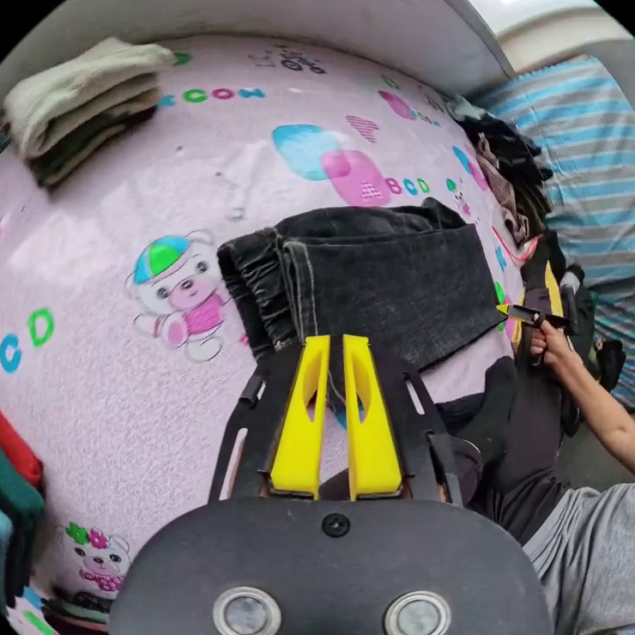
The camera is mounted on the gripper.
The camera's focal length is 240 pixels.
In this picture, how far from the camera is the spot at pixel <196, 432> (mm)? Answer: 259 millimeters
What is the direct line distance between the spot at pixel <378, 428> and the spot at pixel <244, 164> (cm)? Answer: 43.6 centimeters
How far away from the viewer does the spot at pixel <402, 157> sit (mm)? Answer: 575 millimeters
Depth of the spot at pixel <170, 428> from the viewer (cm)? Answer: 24.6 centimeters
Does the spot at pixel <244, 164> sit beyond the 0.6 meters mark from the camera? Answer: Nope
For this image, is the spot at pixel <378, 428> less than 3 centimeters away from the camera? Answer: Nope
